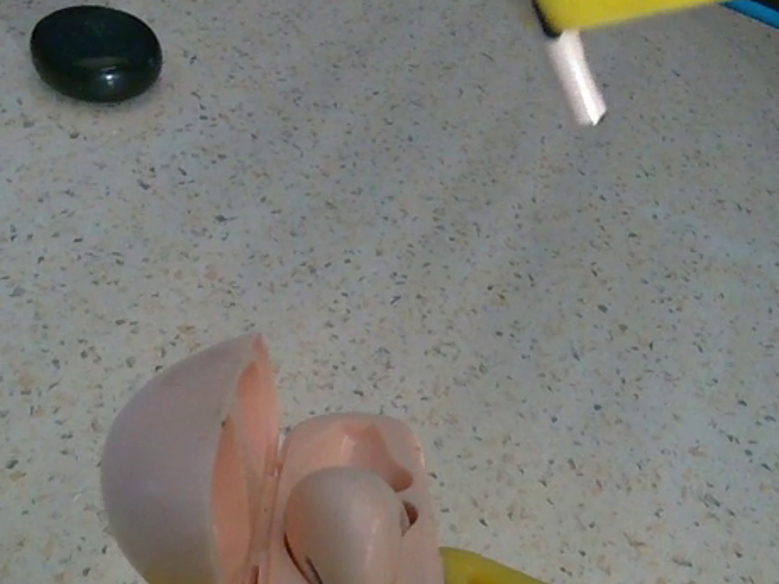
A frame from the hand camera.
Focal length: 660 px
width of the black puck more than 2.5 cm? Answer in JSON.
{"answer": true}
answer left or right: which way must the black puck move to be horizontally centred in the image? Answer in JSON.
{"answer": "right"}
